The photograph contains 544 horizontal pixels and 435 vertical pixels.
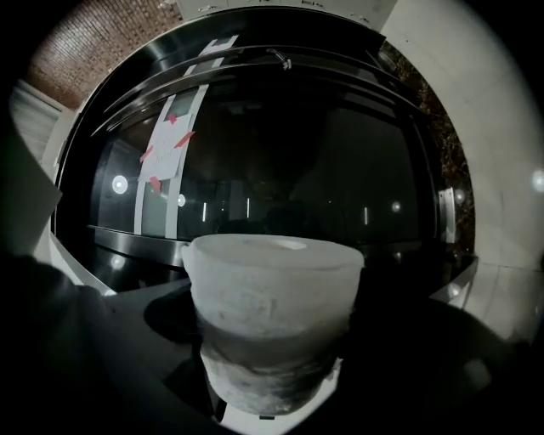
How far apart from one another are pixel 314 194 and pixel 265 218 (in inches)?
6.29

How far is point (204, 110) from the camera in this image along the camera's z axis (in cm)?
40.3

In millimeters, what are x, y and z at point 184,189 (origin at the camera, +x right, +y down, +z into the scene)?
(-302, -94, 385)

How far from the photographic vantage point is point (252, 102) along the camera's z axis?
0.401m

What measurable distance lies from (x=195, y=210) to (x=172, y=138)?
34.0cm

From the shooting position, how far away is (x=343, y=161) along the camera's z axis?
37.1 cm

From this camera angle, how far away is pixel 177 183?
386mm

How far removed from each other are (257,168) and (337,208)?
0.886 feet

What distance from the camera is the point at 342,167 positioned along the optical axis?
370mm

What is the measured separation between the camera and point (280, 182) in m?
0.375

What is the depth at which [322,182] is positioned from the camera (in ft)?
1.212

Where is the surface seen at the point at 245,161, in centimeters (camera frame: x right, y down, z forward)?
(-8.8, -17.7, 38.4)

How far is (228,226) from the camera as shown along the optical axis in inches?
14.68

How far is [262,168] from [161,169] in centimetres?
40.5
